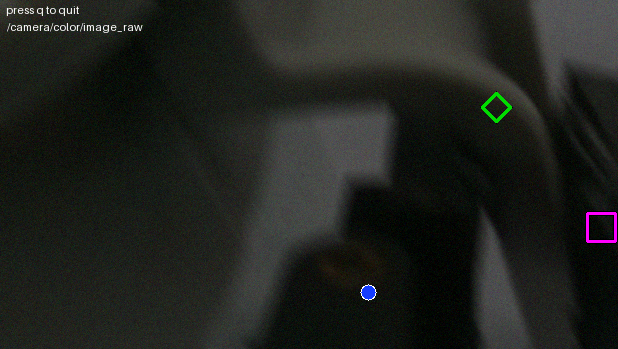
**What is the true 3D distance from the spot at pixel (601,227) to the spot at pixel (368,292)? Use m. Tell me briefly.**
It comes to 0.026m.

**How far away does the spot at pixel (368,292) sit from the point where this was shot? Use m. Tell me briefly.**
Depth: 0.068m.

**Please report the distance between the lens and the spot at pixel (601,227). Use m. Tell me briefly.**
Its depth is about 0.077m.

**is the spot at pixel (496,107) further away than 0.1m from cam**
nope

